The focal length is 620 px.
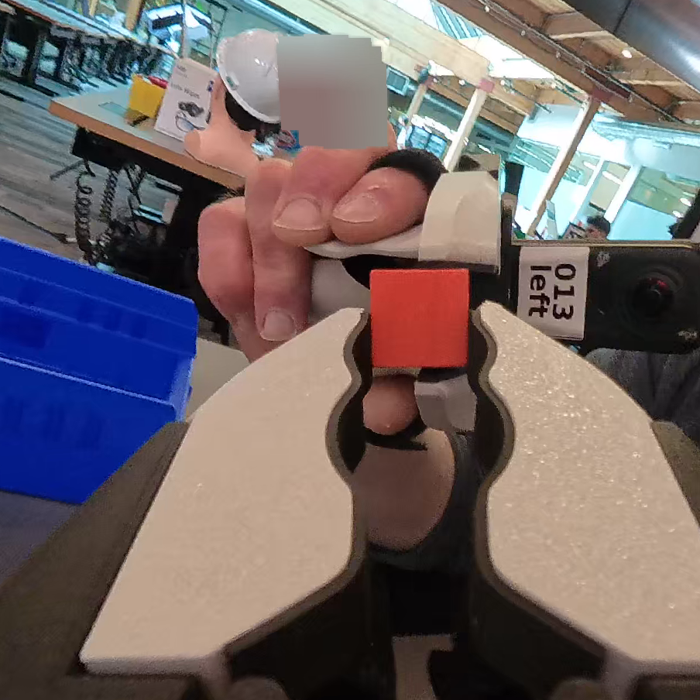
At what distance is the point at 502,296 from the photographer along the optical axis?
225 millimetres

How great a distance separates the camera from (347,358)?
109 millimetres

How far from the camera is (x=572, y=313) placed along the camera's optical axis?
25.4cm

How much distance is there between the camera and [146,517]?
80 mm

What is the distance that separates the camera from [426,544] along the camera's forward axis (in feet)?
1.416

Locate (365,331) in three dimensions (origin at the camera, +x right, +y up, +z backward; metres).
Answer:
(0.004, 0.003, -0.120)

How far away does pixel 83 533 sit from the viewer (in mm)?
79

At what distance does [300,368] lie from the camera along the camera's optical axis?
106 millimetres

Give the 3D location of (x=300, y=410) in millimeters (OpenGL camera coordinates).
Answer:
(-7, -9, -97)

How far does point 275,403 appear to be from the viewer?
0.323ft

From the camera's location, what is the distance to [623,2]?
4.170 m
